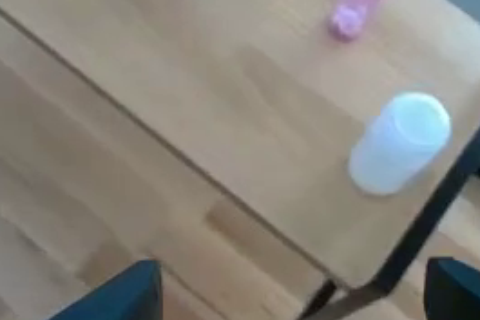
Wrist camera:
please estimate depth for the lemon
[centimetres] I can't answer that: there isn't a lemon in the photo.
